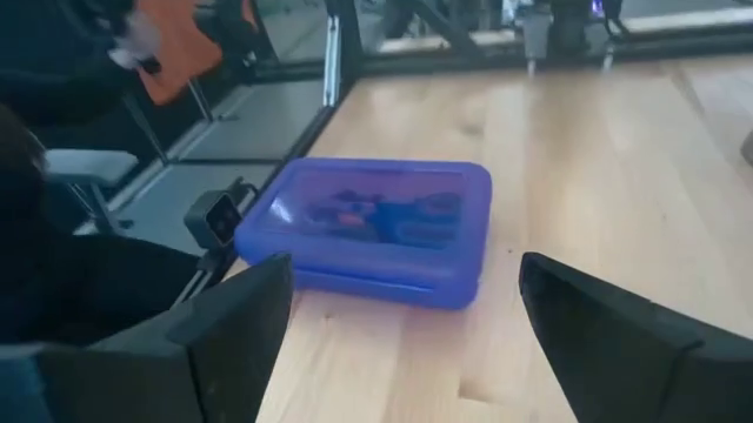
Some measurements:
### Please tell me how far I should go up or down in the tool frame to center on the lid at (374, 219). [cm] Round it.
down: 8

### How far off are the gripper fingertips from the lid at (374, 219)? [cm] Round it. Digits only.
26

